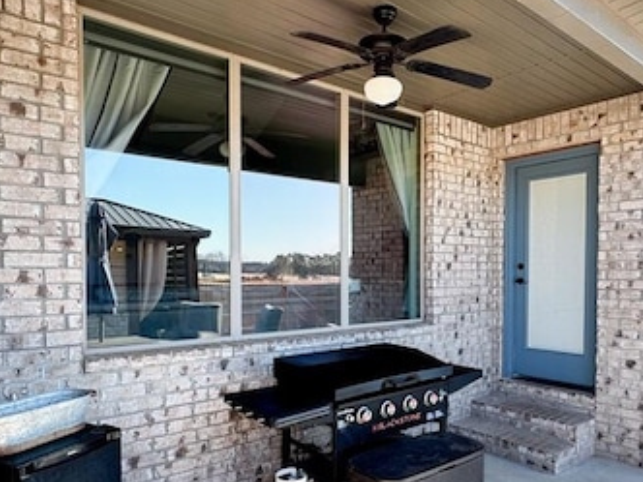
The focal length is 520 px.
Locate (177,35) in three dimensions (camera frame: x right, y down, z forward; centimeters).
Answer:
(-87, -123, 333)

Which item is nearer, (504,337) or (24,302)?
(24,302)

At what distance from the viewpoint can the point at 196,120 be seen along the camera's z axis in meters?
3.49

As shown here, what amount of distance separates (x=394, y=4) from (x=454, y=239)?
2410 millimetres

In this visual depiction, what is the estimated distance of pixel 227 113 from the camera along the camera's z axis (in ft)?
11.6

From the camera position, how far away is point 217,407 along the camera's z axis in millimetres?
3143

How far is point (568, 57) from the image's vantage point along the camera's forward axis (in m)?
3.54

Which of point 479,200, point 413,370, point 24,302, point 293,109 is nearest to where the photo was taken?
point 24,302

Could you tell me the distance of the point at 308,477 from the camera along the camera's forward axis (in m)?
3.01

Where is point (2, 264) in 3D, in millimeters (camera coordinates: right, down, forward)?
(-1501, 124, 2534)

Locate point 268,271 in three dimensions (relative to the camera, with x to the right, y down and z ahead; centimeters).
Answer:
(-36, 23, 367)

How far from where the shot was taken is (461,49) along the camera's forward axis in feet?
11.2

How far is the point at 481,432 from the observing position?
429 cm

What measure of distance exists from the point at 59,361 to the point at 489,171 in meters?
4.12

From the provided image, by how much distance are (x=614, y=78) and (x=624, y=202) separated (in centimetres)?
99

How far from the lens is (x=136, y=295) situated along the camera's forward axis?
10.1ft

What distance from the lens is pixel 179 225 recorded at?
328 cm

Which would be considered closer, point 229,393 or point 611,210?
point 229,393

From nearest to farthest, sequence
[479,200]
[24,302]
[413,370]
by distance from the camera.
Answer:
[24,302], [413,370], [479,200]

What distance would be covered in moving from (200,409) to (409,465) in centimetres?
128

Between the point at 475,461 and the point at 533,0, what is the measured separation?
238 centimetres

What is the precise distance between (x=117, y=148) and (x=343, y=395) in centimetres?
191

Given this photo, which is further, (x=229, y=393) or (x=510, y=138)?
(x=510, y=138)
